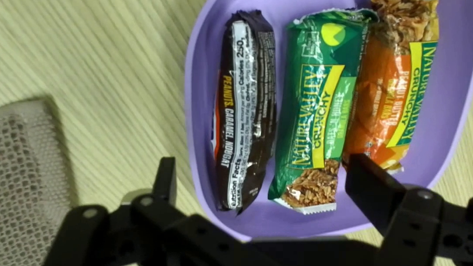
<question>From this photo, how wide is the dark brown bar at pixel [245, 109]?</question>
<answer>0.037m or so.</answer>
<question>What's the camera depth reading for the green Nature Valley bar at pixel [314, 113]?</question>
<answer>It's roughly 0.191m from the lens.</answer>
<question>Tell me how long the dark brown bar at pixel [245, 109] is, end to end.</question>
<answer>Around 0.126m long.</answer>
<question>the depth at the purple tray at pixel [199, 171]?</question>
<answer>About 0.197m.</answer>
